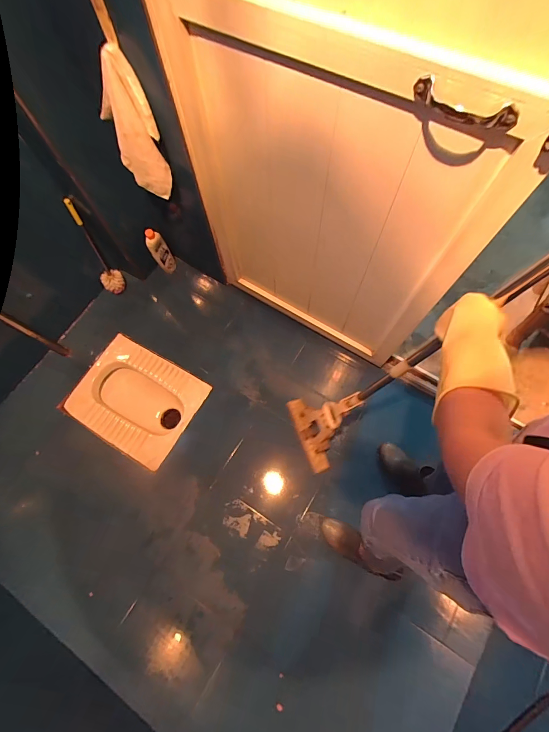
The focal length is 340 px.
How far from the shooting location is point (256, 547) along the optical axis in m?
1.143

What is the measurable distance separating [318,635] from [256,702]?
25.0 cm

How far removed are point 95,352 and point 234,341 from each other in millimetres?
667

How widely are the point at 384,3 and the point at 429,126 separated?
0.319m

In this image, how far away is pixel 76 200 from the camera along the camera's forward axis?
4.053ft

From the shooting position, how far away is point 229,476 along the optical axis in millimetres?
1250

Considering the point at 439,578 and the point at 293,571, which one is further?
the point at 293,571

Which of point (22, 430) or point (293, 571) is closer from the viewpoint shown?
point (293, 571)

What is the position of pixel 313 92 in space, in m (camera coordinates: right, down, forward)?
(0.070, -0.497, 0.611)

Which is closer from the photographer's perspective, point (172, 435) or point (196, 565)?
point (196, 565)

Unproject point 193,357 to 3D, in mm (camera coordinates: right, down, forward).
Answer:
(-458, -46, 1913)

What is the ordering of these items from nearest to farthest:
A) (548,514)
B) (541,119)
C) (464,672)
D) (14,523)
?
(548,514), (541,119), (464,672), (14,523)

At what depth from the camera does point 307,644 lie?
106.1 centimetres

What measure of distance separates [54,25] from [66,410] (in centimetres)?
121.8

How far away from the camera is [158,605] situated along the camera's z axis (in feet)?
3.629

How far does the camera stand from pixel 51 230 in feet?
4.298

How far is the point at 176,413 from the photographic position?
1.534 meters

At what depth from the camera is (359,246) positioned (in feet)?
3.356

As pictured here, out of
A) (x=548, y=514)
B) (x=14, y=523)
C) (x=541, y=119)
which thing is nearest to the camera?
(x=548, y=514)

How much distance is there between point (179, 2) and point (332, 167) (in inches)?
16.12

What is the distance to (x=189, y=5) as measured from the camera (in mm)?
609

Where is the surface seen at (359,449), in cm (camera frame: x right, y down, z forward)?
(31.4, 30.9, 124.1)

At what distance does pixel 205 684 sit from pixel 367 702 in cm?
49.2
